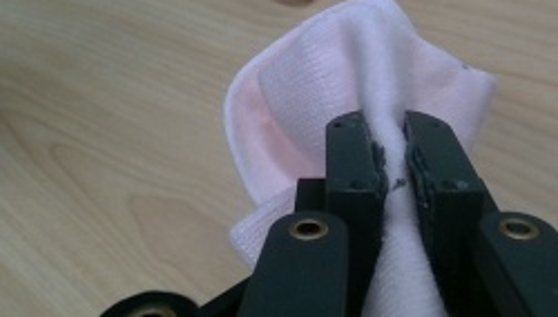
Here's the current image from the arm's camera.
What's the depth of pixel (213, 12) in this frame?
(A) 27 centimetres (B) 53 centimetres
(A) 27 centimetres
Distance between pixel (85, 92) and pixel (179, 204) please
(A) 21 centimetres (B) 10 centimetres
(B) 10 centimetres
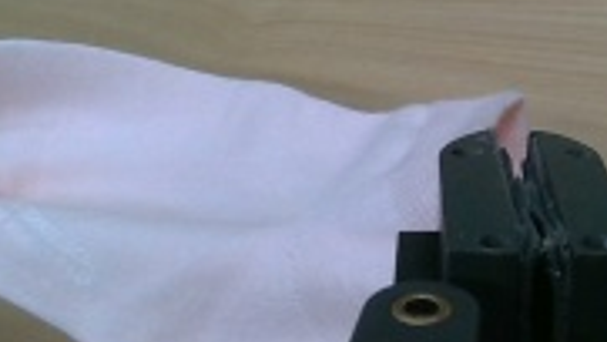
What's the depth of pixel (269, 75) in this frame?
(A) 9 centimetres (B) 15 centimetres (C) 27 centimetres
(C) 27 centimetres
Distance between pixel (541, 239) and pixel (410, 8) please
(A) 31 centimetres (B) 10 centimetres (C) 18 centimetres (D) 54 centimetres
(C) 18 centimetres
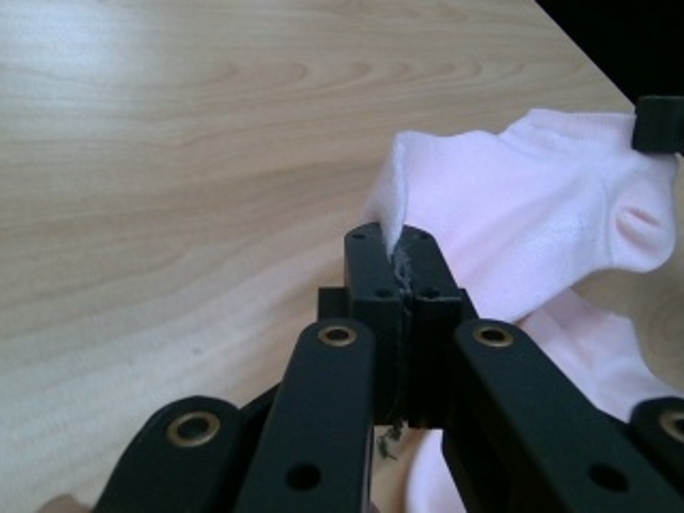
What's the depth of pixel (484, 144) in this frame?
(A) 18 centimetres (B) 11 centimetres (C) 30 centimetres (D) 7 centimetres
(A) 18 centimetres
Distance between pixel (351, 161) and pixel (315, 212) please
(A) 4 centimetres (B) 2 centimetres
(A) 4 centimetres
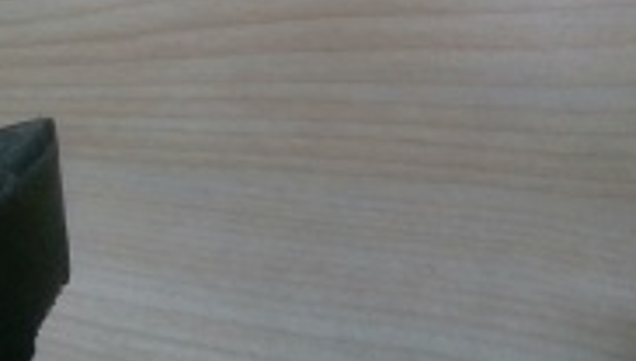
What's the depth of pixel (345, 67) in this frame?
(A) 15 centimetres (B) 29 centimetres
(A) 15 centimetres
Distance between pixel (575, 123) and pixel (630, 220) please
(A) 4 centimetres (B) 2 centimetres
(B) 2 centimetres
